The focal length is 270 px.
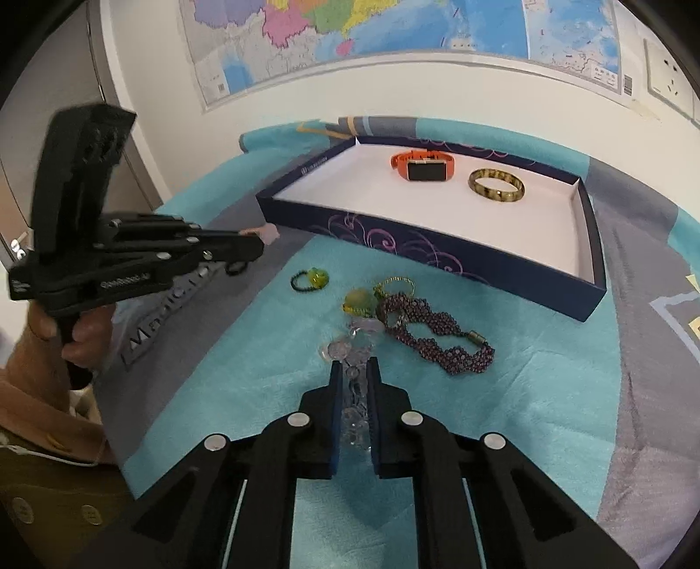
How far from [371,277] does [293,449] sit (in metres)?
0.134

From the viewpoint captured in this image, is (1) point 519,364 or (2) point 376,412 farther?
(1) point 519,364

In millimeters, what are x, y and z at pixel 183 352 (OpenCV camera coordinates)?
(-124, 37, 167)

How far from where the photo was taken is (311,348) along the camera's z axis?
0.506 ft

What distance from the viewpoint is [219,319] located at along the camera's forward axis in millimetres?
183

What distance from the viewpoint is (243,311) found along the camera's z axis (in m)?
0.184

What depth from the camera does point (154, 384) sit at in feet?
0.495

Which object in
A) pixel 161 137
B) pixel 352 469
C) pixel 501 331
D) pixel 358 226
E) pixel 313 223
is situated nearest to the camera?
pixel 352 469

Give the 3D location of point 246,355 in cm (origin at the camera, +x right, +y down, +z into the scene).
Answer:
(-6.7, 3.3, 15.8)

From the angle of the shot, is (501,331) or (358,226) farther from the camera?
(358,226)

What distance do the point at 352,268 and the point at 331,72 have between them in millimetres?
395

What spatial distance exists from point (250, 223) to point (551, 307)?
0.930 ft

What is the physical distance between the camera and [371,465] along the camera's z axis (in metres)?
0.106

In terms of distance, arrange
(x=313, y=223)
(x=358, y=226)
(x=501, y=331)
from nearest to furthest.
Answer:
(x=501, y=331), (x=358, y=226), (x=313, y=223)

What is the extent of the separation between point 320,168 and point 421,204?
141mm

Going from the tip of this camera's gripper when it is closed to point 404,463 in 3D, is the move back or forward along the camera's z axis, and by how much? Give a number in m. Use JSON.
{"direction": "back", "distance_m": 0.066}

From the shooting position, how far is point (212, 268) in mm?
227

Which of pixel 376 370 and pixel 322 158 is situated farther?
pixel 322 158

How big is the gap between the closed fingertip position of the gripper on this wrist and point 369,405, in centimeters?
4.0

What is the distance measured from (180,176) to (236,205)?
0.939 metres

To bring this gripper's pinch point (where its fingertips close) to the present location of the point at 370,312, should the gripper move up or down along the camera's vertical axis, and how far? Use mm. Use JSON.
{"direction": "up", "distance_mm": 30}

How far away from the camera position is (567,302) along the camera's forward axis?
0.126 metres

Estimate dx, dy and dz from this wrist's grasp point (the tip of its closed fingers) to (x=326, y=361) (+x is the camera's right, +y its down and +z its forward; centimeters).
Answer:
(-1.6, -0.4, 1.8)

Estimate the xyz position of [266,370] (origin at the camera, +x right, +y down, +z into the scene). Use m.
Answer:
(-0.051, 0.040, 0.149)

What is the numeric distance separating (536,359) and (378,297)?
10.2 centimetres

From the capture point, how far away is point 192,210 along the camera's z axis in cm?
34.0

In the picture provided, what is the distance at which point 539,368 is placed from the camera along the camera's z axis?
117mm
